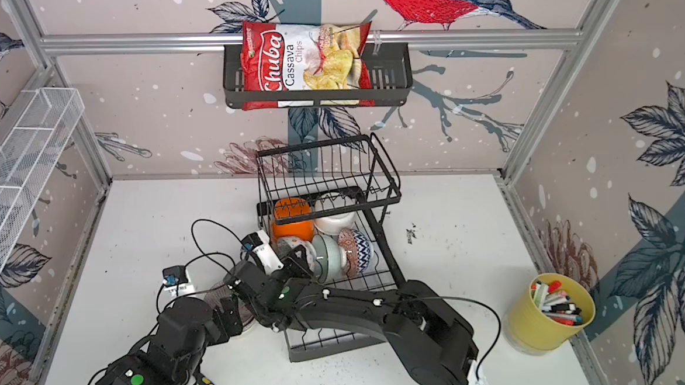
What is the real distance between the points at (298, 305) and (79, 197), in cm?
81.1
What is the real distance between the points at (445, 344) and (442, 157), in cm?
79.2
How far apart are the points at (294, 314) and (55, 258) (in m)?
0.70
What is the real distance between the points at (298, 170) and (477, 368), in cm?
81.3
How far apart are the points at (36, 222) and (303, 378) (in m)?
0.69
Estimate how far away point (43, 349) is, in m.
0.96
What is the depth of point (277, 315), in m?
0.69
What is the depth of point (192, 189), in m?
1.23
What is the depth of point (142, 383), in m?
0.54
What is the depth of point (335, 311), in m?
0.62
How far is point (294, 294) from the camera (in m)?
0.70
